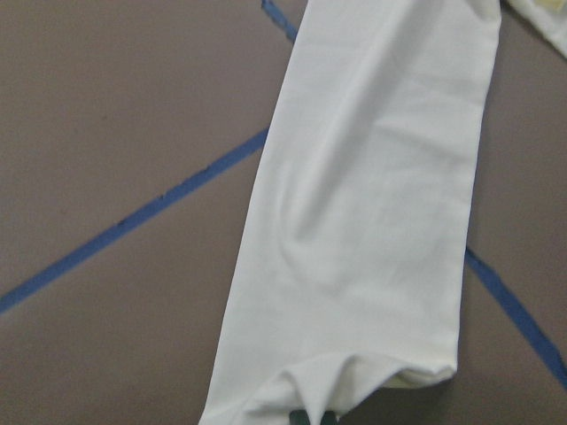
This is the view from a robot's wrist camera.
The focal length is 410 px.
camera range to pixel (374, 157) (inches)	10.0
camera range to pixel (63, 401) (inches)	9.1
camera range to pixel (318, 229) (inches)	9.5
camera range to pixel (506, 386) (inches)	8.2
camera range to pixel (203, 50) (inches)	11.9
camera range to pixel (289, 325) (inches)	8.9
